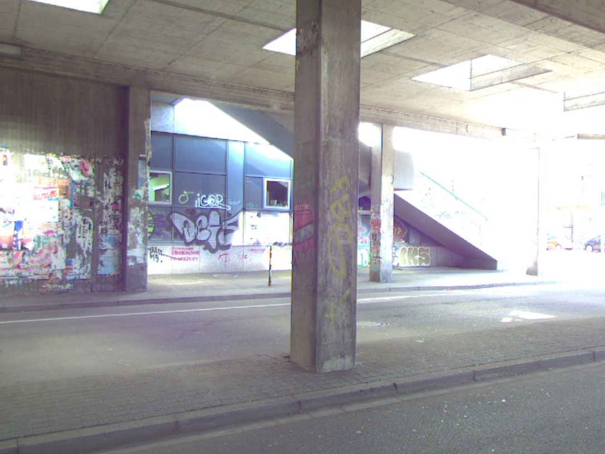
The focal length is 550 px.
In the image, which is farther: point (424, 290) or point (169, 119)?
point (169, 119)

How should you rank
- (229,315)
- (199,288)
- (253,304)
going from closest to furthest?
(229,315) < (253,304) < (199,288)

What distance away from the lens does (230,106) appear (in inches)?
598

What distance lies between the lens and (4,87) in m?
11.2

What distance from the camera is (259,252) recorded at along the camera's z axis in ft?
59.0

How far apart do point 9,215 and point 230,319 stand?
18.6 feet

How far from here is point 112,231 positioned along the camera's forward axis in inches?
487

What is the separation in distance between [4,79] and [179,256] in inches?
274

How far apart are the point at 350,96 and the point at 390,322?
417 centimetres

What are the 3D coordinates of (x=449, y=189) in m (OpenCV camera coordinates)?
(5.98, -1.45, 22.14)

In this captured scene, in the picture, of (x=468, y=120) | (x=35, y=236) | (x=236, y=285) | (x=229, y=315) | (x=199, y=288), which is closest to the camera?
(x=229, y=315)

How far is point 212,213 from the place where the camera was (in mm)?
17217

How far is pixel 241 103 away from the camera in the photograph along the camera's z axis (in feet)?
46.2

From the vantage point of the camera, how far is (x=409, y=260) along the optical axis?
69.7ft

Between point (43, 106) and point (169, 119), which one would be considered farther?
point (169, 119)

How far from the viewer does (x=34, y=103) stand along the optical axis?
1156cm

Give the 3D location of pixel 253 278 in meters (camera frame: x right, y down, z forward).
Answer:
(-1.32, 1.35, 14.99)

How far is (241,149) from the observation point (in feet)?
57.8

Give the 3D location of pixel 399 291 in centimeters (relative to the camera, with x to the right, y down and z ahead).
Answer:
(238, 151, 1338)

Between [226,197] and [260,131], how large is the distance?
7.98 ft

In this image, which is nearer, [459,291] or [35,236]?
[35,236]

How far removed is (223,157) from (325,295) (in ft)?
41.6

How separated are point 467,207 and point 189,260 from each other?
10.3m
